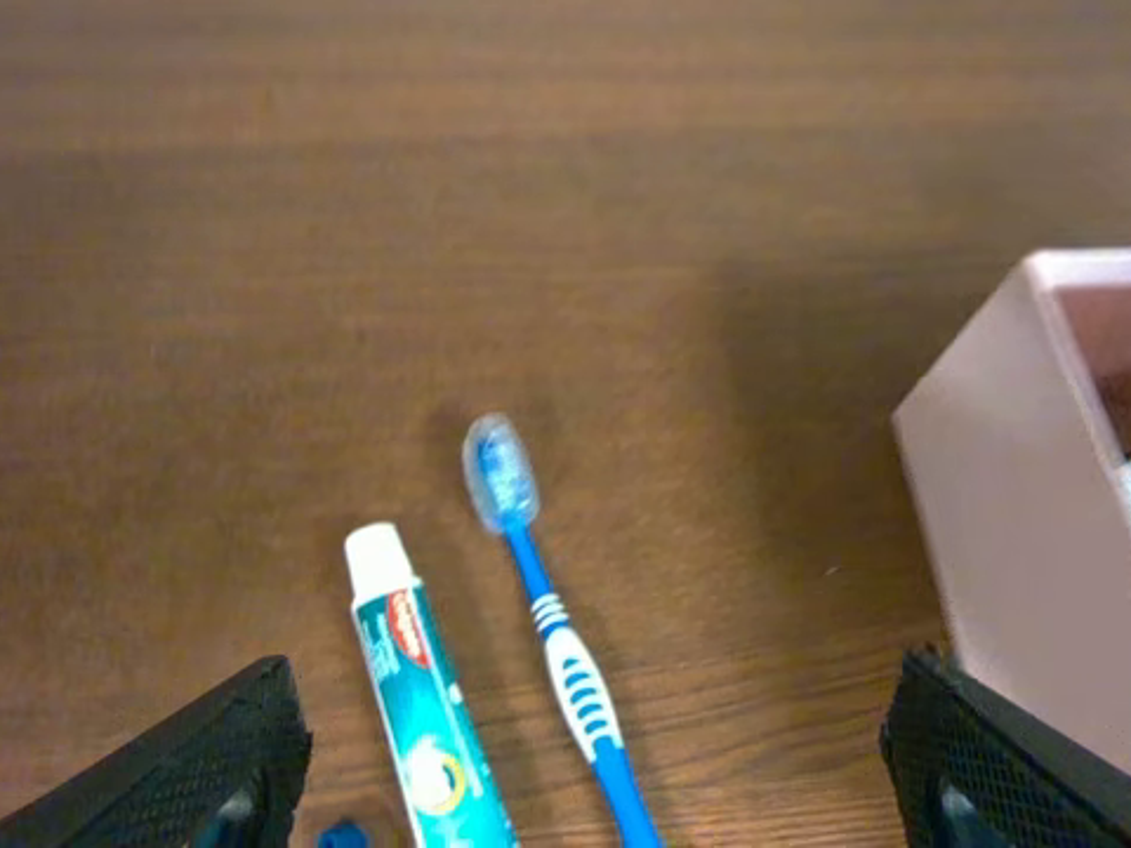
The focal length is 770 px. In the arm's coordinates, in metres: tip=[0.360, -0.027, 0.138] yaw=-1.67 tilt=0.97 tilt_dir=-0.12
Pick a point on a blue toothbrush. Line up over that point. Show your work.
Blue toothbrush: pixel (498, 472)
Where the gripper would land: (579, 785)
Error right in the picture ~ -0.029 m
Error up in the picture ~ 0.090 m
Picture right, in the arm's axes = (cos(yaw), sin(yaw)) = (cos(-1.67), sin(-1.67)) = (-0.099, -0.995)
Picture up, in the arm's axes = (-sin(yaw), cos(yaw)) = (0.995, -0.099)
Move = error right * picture right + error up * picture up = -0.029 * (-0.099, -0.995) + 0.090 * (0.995, -0.099) = (0.092, 0.020) m
New position = tip + move = (0.360, -0.027) + (0.092, 0.020) = (0.452, -0.007) m
Distance to move = sqrt(0.092**2 + 0.020**2) = 0.094 m
Lined up already (within 0.02 m)? 0.094 >= 0.02, so no
